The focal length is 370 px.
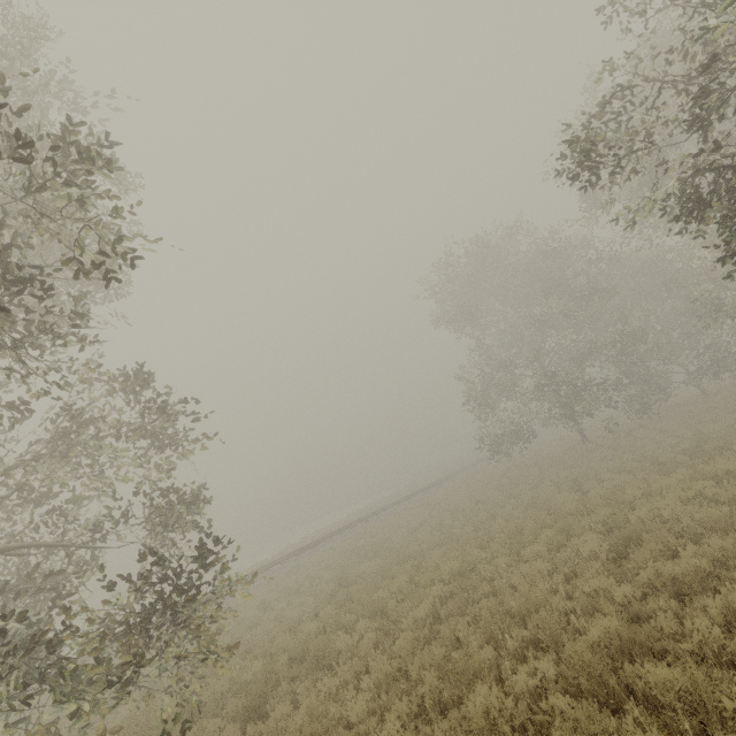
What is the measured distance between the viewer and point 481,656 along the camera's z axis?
20.1 ft

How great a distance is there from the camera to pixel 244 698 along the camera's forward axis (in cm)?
763

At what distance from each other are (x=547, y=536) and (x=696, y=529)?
157 inches

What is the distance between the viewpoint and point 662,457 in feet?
45.9

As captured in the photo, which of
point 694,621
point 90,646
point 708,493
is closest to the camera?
point 694,621

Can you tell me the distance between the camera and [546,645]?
21.7ft

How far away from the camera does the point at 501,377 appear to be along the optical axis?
2627 centimetres

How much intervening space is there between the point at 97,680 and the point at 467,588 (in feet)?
25.3

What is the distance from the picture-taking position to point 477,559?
1109 cm

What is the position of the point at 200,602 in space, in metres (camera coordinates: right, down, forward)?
(-3.82, 5.34, 8.40)

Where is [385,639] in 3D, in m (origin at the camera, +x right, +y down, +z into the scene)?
(0.42, 6.36, 8.61)

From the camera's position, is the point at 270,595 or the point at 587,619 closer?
the point at 587,619

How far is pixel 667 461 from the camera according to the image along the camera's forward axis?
12625 mm

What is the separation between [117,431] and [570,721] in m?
9.87

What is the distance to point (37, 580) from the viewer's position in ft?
36.2

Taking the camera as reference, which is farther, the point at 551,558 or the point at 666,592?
the point at 551,558

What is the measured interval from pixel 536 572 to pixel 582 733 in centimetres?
384

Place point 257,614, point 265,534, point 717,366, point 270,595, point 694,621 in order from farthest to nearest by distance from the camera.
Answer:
point 265,534 → point 717,366 → point 270,595 → point 257,614 → point 694,621

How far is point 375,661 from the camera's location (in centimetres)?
779

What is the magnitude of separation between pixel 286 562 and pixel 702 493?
20.7 metres

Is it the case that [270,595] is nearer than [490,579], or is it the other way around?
[490,579]

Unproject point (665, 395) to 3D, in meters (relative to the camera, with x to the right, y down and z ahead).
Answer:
(19.50, 1.77, 24.14)
